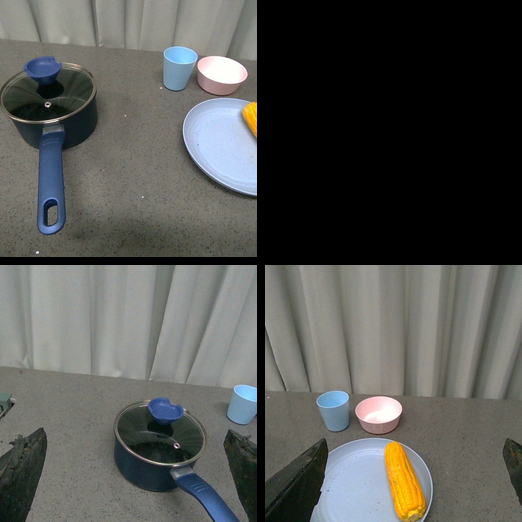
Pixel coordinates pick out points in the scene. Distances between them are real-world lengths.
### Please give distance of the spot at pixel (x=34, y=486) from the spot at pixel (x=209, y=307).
651 mm

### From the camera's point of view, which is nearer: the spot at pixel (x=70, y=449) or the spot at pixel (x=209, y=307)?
the spot at pixel (x=70, y=449)

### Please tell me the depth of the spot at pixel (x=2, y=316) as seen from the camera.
622 mm

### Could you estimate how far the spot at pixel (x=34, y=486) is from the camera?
84 mm

